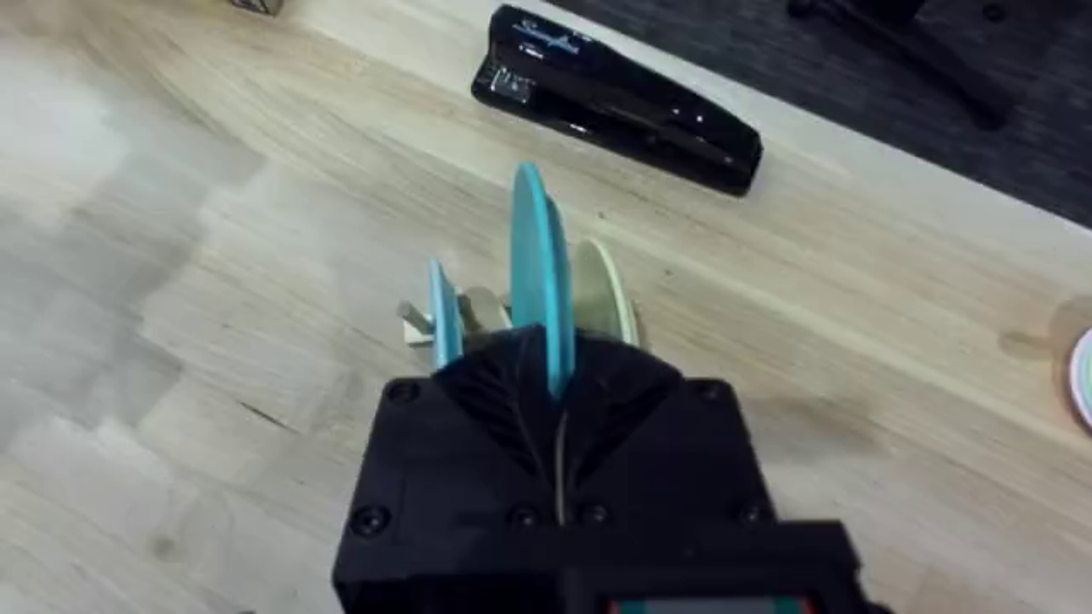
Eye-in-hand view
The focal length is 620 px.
- measured depth of the black stapler at (618, 99): 35.7 cm
- real distance the paler light-blue plate at (444, 316) to the cream plate at (608, 290): 6.8 cm
- the black stapler at (618, 99) length: 16.9 cm
